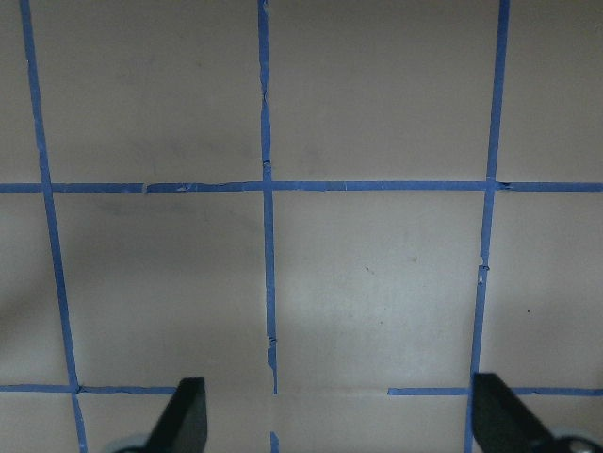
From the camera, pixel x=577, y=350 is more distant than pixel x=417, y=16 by 76 mm.
